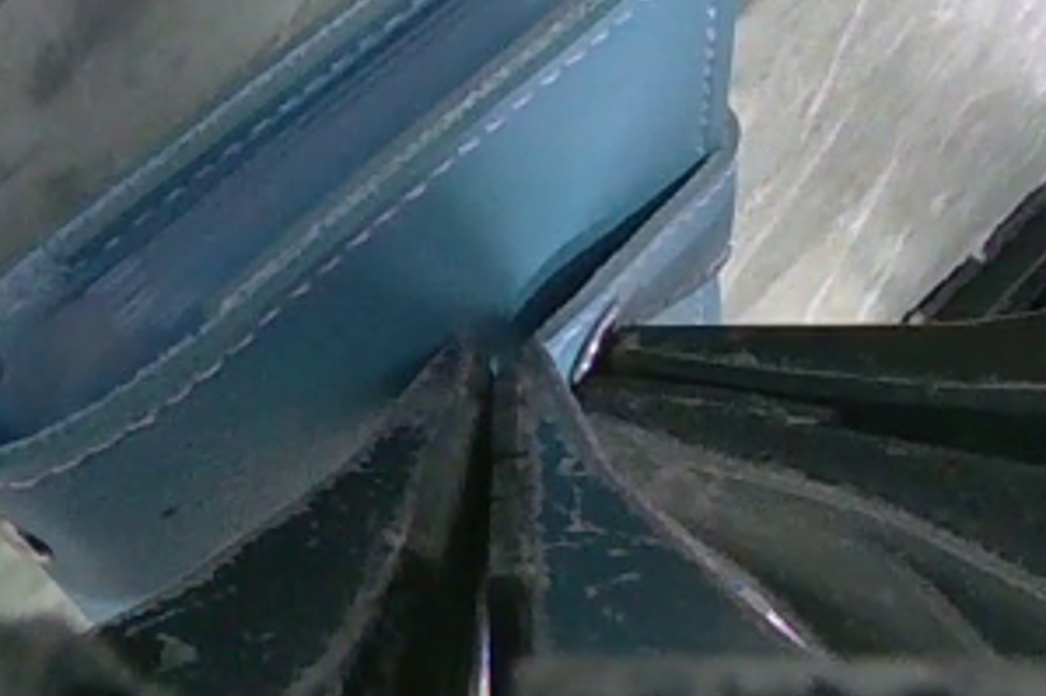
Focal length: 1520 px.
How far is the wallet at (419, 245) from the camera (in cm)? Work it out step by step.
True span: about 7.7 cm
Endpoints: (28, 548), (737, 1)
Span in pixels = sqrt((737 - 28)^2 + (548 - 1)^2) = 895 px
Distance = focal length * true span / span in pixels = 1520 * 7.7 / 895 = 13.1 cm
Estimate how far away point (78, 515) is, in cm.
11.4
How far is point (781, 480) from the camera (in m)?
0.142
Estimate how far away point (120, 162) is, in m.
0.119
